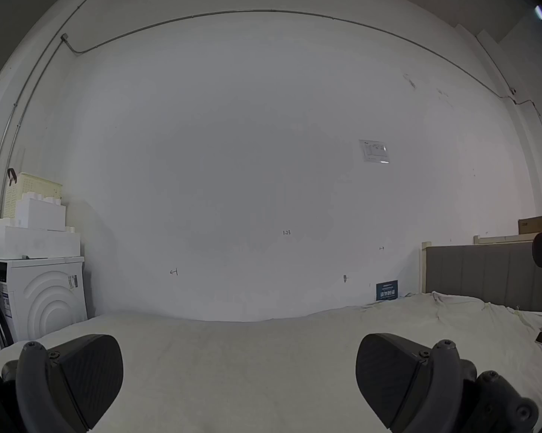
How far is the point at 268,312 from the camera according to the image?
3.577 feet

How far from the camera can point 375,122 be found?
1.357 m

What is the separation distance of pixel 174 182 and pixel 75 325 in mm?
972

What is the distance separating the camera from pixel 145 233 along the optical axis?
1.090 m

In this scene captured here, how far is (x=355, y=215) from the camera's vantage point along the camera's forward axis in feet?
4.047

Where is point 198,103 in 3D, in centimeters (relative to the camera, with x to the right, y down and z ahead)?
(-45.8, -77.7, 124.6)

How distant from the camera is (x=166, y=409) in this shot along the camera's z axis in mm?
298

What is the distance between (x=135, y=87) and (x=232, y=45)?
2.814 ft

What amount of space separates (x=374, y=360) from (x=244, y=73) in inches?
66.36

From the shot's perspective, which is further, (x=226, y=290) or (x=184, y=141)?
(x=184, y=141)

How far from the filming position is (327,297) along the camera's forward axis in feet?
3.736

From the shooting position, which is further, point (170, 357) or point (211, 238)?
point (211, 238)

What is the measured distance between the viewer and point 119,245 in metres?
1.060

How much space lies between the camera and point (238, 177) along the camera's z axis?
3.913ft

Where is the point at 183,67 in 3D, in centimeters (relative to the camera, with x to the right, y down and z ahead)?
(-62.8, -118.4, 129.1)

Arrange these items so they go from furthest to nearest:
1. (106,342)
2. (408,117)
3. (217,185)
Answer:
(408,117) → (217,185) → (106,342)

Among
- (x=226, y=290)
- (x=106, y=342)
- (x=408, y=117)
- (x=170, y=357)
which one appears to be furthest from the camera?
(x=408, y=117)

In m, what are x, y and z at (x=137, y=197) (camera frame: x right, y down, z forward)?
(-0.809, -0.132, 1.115)

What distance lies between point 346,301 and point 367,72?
1.789m

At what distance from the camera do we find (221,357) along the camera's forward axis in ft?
1.950

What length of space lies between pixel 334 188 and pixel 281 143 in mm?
420

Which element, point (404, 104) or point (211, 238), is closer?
point (211, 238)

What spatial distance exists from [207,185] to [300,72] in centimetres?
110.5
